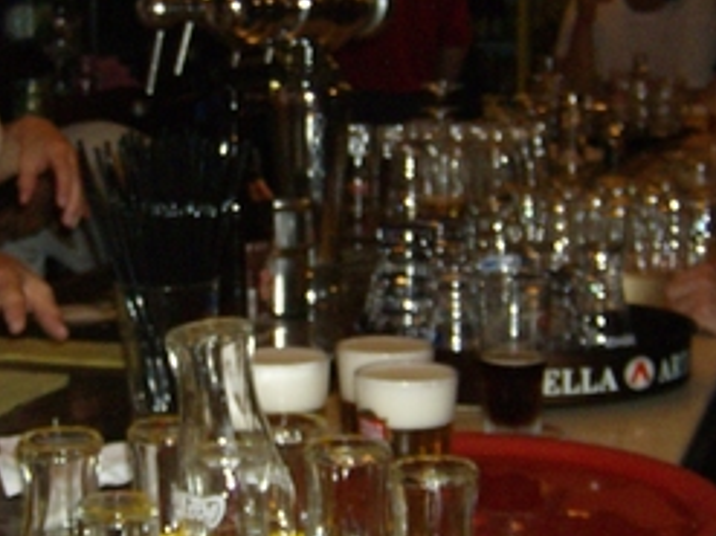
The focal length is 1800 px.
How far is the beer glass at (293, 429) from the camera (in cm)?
136.3
